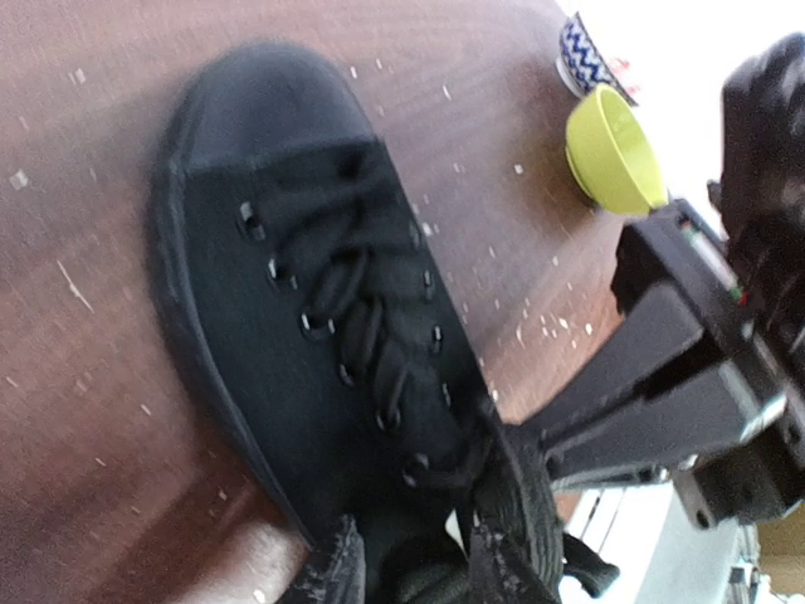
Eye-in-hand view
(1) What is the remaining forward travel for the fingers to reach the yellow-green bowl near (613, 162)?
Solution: Approx. 221 mm
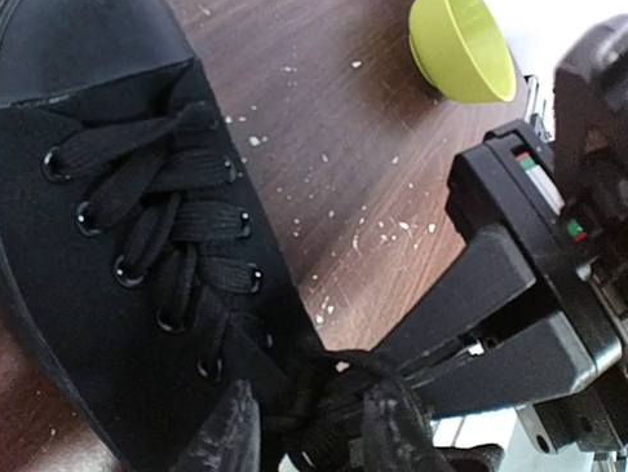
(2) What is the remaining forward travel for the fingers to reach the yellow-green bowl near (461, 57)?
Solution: Approx. 220 mm
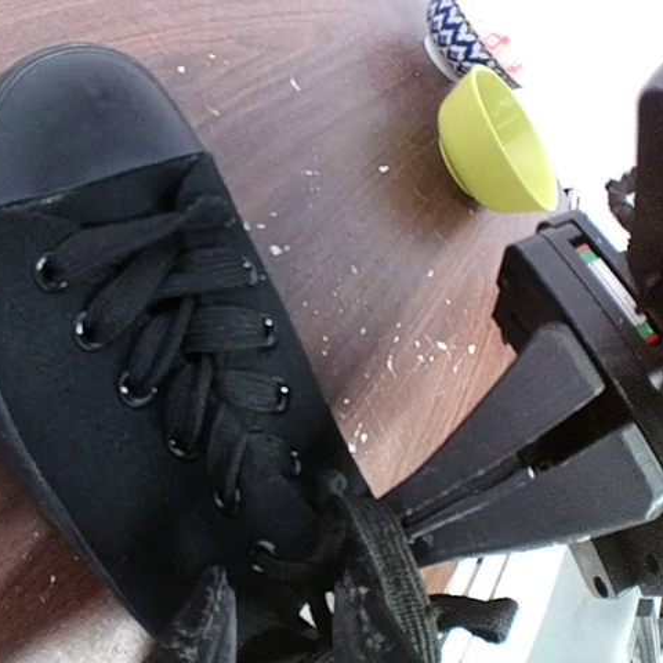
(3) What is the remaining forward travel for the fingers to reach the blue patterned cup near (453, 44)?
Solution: Approx. 300 mm
